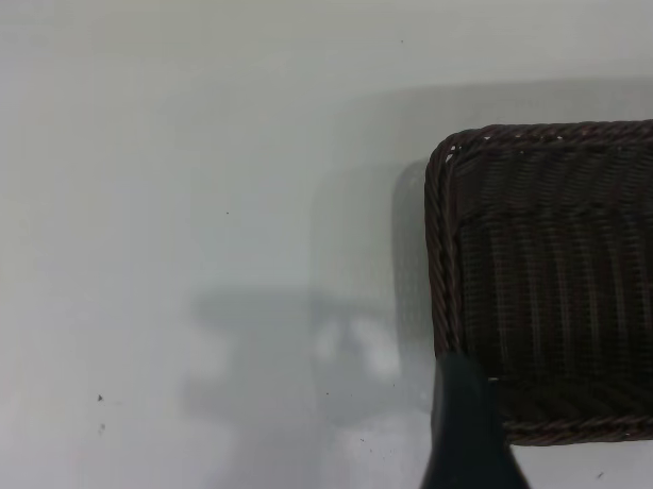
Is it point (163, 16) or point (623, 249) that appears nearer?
point (623, 249)

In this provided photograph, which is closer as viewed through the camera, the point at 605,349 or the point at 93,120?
the point at 605,349

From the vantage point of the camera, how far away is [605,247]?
19.73 inches

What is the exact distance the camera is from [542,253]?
1.636ft

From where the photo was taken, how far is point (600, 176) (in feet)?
1.52

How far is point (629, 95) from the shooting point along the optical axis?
0.54 meters

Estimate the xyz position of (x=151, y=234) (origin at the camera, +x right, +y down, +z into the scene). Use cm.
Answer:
(-13.6, -0.8, 50.8)

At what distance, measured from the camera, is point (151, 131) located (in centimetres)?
52.2

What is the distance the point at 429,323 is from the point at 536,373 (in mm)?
86

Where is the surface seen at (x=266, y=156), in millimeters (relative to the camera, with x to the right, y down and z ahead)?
(-48, -70, 522)

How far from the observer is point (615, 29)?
55.0 cm

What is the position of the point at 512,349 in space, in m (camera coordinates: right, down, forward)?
(0.138, 0.078, 0.485)

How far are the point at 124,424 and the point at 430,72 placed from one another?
36.5 cm

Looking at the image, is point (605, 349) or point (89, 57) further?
point (89, 57)

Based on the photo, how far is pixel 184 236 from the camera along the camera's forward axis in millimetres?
509

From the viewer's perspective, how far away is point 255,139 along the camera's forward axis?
0.52 meters

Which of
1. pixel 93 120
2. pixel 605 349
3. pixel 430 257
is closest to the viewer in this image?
pixel 430 257

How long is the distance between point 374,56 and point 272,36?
85mm

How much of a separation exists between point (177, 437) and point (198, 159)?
213mm

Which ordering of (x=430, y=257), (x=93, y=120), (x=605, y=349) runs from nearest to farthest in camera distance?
(x=430, y=257) < (x=605, y=349) < (x=93, y=120)

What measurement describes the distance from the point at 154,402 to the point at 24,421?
0.09 metres

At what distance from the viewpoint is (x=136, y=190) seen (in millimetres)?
514

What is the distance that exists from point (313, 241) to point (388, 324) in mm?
88
